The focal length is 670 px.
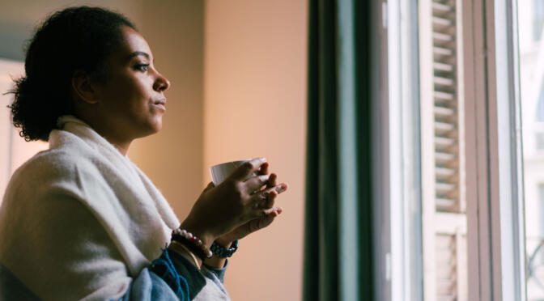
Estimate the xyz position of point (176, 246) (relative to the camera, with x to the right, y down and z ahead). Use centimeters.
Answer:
(-13, 14, 96)

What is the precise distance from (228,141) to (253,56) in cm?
41

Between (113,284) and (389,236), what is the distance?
1479 millimetres

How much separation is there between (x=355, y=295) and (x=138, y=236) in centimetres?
130

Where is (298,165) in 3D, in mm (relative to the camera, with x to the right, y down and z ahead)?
(104, 59, 2670)

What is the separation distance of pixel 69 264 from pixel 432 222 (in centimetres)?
159

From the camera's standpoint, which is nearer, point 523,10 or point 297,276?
point 523,10

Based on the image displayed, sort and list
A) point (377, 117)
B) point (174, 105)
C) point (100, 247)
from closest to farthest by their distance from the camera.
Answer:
point (100, 247), point (377, 117), point (174, 105)

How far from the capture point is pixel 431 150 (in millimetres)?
2285

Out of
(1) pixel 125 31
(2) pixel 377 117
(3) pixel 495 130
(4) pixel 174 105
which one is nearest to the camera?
(1) pixel 125 31

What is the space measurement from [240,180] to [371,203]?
1.23 m

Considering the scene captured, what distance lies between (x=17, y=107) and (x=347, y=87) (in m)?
1.28

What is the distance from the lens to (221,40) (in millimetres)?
3258

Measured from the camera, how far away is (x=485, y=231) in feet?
6.42

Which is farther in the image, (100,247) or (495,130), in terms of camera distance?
(495,130)

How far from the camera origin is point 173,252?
95 centimetres

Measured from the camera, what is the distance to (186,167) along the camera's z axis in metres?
3.22

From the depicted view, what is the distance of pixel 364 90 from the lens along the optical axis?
2279 millimetres

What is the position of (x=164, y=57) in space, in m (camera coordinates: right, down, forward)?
(-0.51, -0.44, 3.19)

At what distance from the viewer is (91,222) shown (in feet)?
3.02

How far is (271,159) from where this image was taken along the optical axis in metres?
2.82

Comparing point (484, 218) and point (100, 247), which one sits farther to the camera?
point (484, 218)

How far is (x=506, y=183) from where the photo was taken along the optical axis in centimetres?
194
